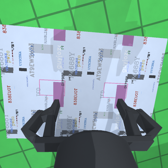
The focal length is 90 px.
Which has the lower depth value, point <91, 19> or point <148, 93>? point <91, 19>
How far is point <127, 28> to point <91, 19>? That's roughly 66 millimetres.
What depth would a depth sensor at the camera report for point <152, 140>? That's 90 millimetres.
Point <148, 93> to point <152, 140>, how far? 122 millimetres
Tell me the distance from the viewpoint to point <41, 85>. It's 166 millimetres away.
Camera distance of point <127, 28>? It's 160 millimetres away.
How far is point <41, 85> from point <122, 77>? Around 153 millimetres.
